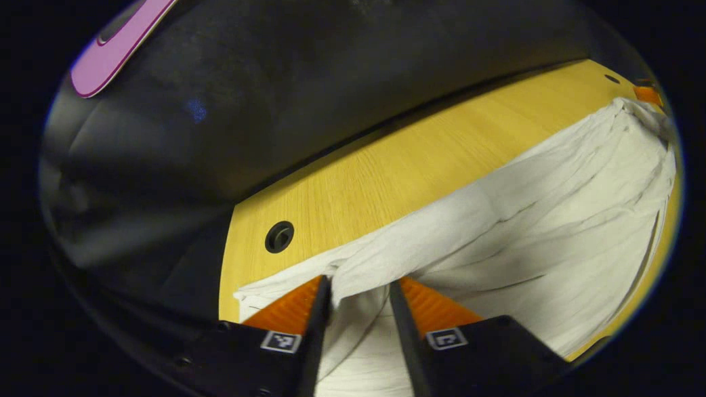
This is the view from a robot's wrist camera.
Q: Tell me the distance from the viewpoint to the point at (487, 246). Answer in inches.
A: 5.4 in
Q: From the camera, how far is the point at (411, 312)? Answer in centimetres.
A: 9.0 cm
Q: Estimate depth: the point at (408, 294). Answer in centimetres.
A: 10.9 cm
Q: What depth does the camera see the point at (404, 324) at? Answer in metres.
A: 0.084 m
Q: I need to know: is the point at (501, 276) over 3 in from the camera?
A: Yes
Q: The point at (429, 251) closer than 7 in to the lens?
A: Yes
